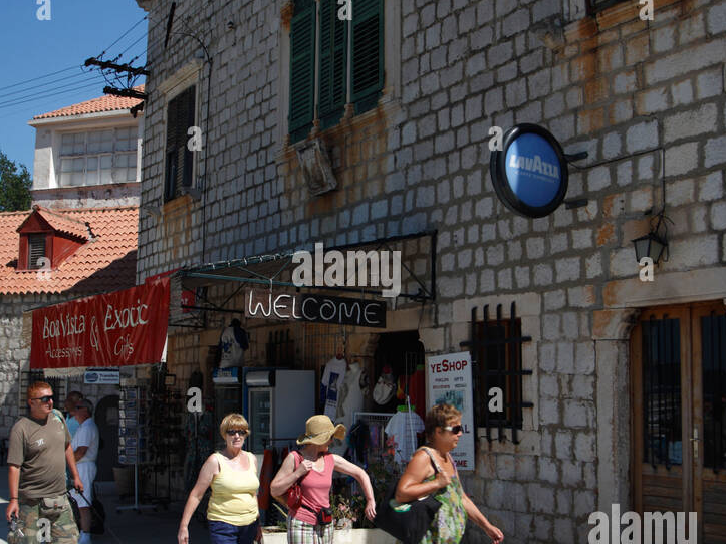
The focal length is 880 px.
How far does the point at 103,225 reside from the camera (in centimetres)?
2456

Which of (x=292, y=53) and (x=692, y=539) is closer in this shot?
(x=692, y=539)

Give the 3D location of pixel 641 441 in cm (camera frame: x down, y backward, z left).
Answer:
(139, -719, -228)

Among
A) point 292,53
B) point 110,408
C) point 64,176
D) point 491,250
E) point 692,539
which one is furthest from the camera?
point 64,176

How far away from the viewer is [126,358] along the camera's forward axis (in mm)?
9355

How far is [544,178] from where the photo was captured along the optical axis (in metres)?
7.44

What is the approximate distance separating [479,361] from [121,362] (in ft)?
12.7

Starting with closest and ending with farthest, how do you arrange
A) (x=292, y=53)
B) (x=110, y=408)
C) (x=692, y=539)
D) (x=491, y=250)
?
1. (x=692, y=539)
2. (x=491, y=250)
3. (x=292, y=53)
4. (x=110, y=408)

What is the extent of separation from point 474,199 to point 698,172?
251cm

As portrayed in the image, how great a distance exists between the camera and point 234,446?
20.6ft

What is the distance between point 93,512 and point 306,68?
247 inches

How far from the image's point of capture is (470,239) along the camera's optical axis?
8.79m

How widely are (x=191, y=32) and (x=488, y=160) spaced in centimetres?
822

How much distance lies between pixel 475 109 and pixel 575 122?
137 cm

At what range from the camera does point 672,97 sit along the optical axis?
277 inches

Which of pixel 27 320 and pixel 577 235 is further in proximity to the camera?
pixel 27 320

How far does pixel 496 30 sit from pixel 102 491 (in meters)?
12.1

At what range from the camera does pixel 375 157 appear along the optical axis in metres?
10.3

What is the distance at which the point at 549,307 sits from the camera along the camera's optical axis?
25.7 feet

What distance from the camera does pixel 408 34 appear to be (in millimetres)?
9991

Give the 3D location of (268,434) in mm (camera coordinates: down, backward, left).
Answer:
(2019, -10796, 1174)

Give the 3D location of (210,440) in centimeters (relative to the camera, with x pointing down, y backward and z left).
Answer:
(255, -1315, 231)

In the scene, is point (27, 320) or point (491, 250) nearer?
point (491, 250)
